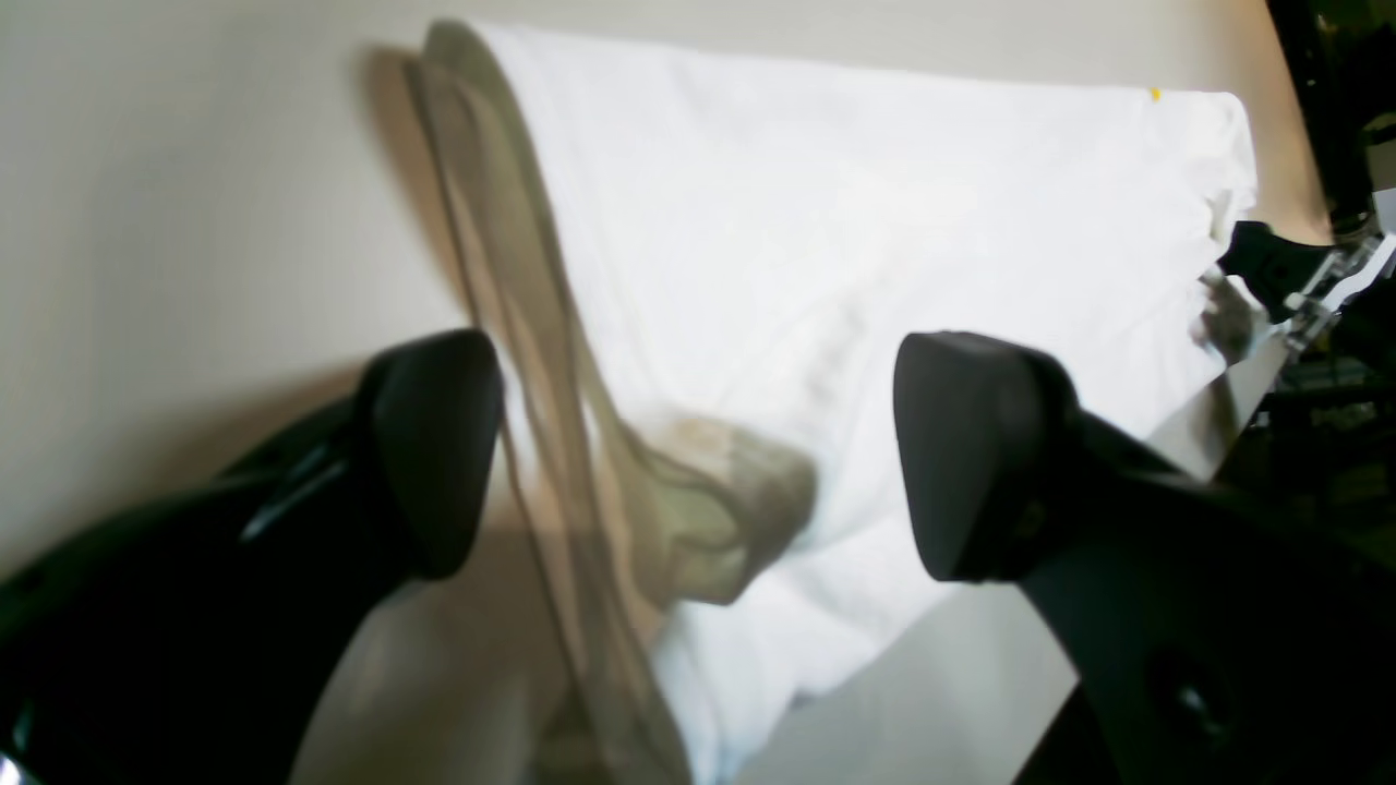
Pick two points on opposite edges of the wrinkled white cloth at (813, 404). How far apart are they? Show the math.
True size: about 20.3 cm
Opposite edges: (785, 712), (845, 68)
Size in pixels = sqrt((845 - 785)^2 + (712 - 68)^2) = 647 px
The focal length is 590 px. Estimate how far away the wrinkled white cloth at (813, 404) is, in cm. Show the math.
Depth = focal length * true size / size in pixels = 590 * 20.3 / 647 = 18.5 cm
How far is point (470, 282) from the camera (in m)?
0.126
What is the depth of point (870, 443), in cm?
18.1
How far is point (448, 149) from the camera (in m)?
0.125
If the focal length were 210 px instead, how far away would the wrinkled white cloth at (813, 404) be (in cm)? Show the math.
Depth = focal length * true size / size in pixels = 210 * 20.3 / 647 = 6.6 cm
